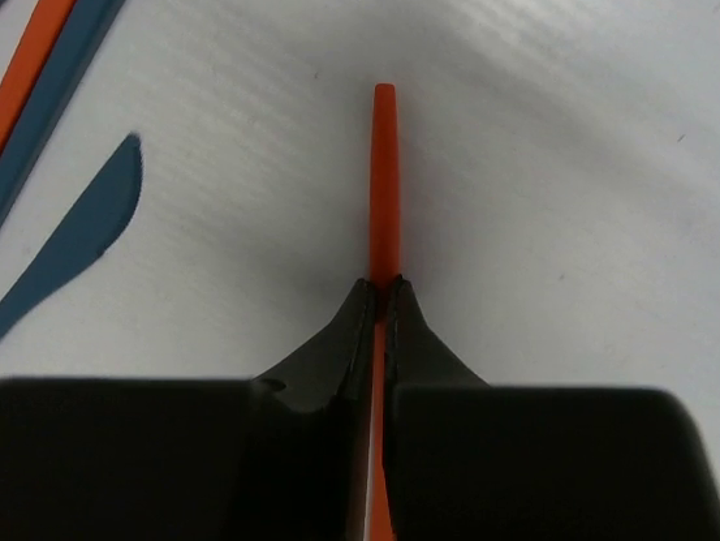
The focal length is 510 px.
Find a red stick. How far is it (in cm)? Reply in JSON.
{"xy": [383, 163], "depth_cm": 13.2}
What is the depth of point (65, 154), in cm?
13.4
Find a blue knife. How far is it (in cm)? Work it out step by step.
Pixel: (74, 241)
Edge pixels: (52, 233), (91, 263)
Size in the image = √((91 - 52)² + (263 - 233)²) = 49 px
Actual size ≈ 1.3 cm
Distance = focal length · actual size / size in the image = 510 · 1.3 / 49 = 13.5 cm
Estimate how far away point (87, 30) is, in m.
0.119
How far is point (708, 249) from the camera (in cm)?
14.6
